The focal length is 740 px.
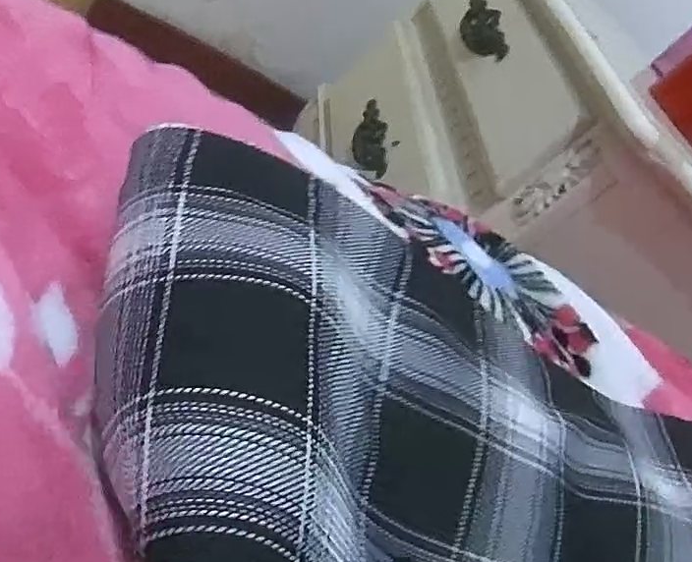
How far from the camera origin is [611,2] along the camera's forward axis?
1.037 metres

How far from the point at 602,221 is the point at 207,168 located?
18.07 inches

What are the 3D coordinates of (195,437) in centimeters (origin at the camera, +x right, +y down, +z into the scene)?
(-2.7, 2.8, 12.8)

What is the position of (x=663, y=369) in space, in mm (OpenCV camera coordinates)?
(178, 44, 382)

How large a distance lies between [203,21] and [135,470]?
1.164 m

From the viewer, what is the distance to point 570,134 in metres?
0.562

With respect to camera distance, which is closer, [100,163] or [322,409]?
[322,409]

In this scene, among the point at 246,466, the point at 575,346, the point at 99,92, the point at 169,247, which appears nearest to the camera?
the point at 246,466

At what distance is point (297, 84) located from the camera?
124.5 cm

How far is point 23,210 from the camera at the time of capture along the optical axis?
17.0 cm

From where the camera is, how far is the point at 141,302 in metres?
0.144

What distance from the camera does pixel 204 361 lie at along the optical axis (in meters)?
0.138

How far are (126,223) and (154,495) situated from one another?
0.068 m

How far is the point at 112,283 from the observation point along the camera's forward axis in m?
0.151

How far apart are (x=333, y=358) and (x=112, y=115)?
112 mm

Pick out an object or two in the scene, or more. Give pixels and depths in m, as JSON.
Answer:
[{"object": "plaid garment", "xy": [348, 365], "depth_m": 0.158}]

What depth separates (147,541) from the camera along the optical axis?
11.4cm
